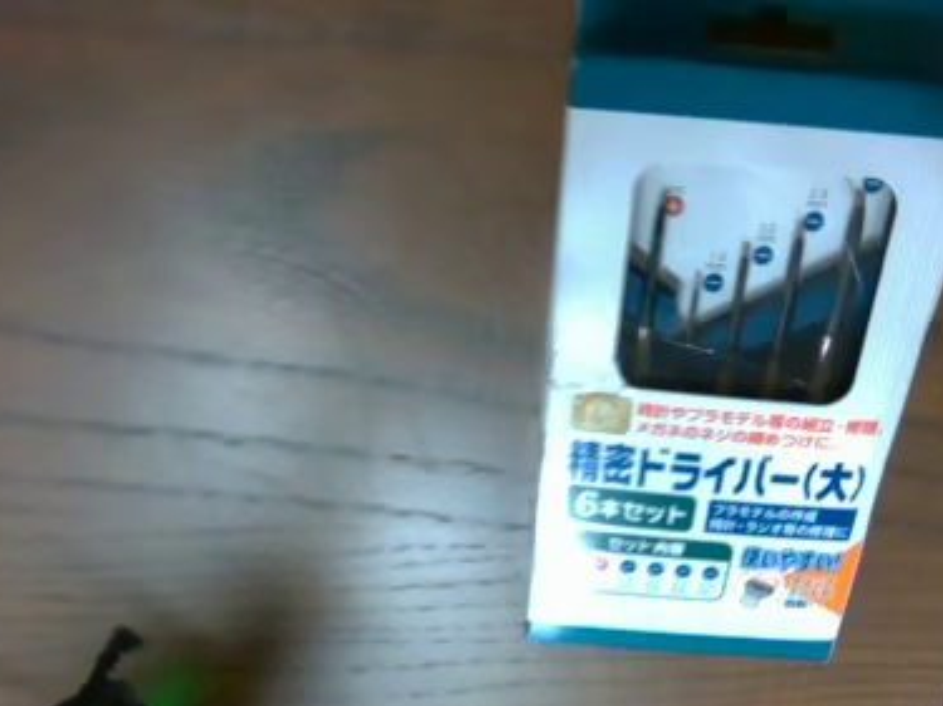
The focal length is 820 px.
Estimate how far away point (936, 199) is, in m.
0.149
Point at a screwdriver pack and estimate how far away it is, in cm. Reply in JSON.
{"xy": [778, 141], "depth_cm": 14.5}
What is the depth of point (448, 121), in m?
0.167
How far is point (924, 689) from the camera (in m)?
0.231
